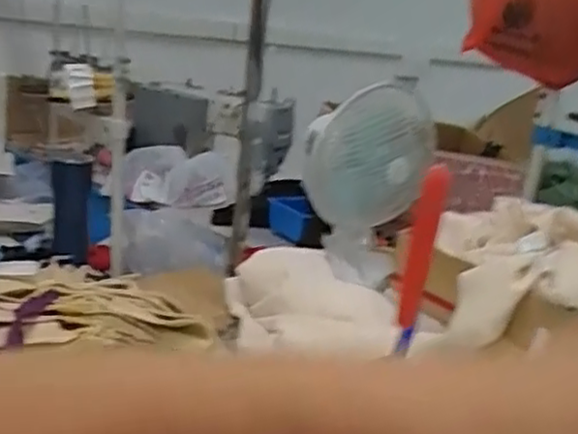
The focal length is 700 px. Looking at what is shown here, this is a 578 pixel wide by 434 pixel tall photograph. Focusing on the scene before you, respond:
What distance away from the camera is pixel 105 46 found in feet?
7.158

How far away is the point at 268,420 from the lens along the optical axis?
200 millimetres

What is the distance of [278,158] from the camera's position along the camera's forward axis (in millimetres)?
1738

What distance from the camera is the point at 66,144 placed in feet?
5.833

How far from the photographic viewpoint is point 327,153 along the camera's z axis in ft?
3.362

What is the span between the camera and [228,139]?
1.716m

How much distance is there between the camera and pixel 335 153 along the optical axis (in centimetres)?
102.7

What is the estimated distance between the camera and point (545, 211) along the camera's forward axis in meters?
0.897

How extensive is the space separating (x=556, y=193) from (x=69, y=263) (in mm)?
686

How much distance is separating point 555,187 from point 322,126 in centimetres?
33.5

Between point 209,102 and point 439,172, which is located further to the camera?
point 209,102

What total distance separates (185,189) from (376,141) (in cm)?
67.4

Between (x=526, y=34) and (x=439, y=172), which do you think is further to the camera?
(x=526, y=34)

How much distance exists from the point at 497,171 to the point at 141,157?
0.810 meters

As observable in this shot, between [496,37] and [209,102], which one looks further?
[209,102]

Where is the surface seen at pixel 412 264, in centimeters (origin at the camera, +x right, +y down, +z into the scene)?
(4.9, 1.9, 27.8)

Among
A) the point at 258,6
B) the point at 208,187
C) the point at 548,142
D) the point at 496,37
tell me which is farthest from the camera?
the point at 208,187

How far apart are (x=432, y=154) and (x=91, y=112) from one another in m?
0.523

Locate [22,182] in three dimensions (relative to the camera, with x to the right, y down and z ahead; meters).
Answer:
(-0.672, -0.086, 1.738)

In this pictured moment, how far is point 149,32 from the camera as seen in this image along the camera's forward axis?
2395 millimetres

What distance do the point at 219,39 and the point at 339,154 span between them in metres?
1.584

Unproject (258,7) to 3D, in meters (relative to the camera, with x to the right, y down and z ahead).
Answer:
(-0.047, -0.319, 1.084)

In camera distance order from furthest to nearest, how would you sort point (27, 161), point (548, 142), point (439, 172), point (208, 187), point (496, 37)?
point (27, 161), point (208, 187), point (548, 142), point (496, 37), point (439, 172)
